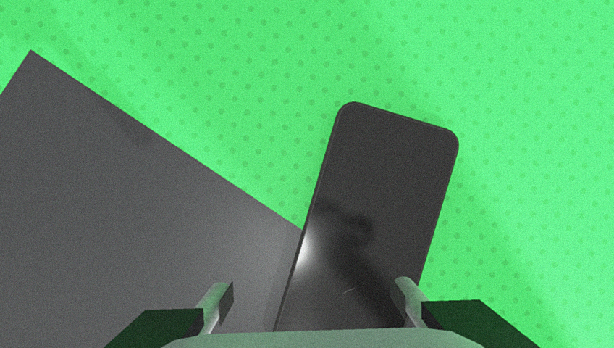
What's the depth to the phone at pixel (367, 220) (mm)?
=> 219
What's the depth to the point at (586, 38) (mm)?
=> 229
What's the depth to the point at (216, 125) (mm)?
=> 225
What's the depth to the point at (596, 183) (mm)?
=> 231
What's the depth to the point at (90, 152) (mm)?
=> 223
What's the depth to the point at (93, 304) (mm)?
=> 225
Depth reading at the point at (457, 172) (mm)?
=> 229
